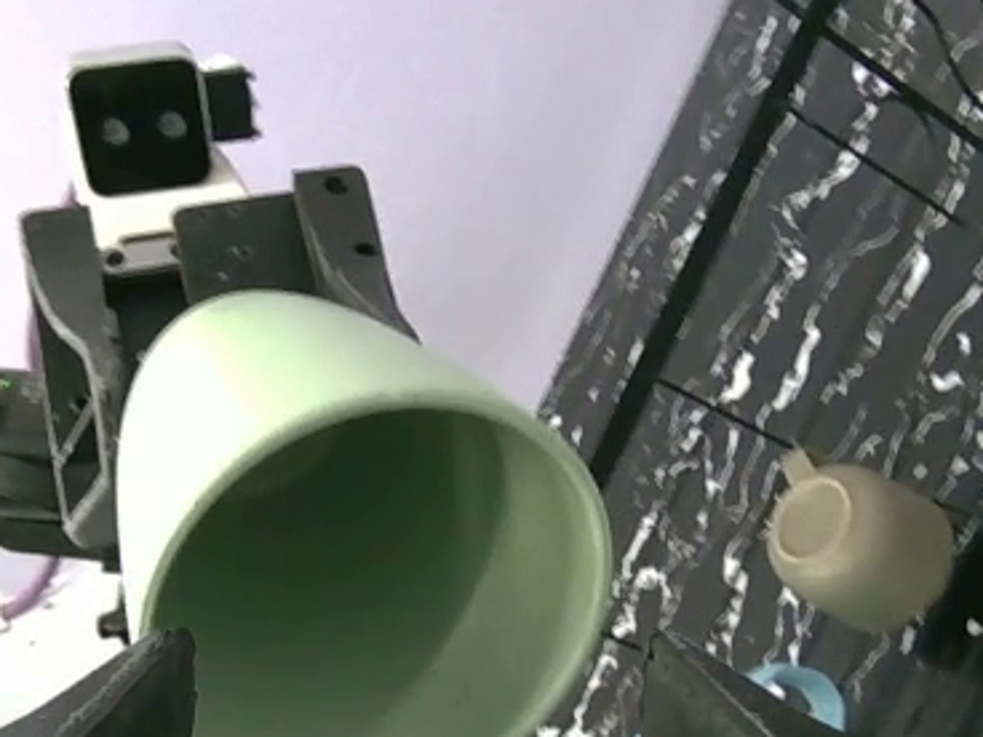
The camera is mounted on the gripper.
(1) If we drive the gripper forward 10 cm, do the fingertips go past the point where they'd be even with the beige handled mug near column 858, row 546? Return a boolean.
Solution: false
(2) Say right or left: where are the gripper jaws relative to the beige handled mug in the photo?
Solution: left
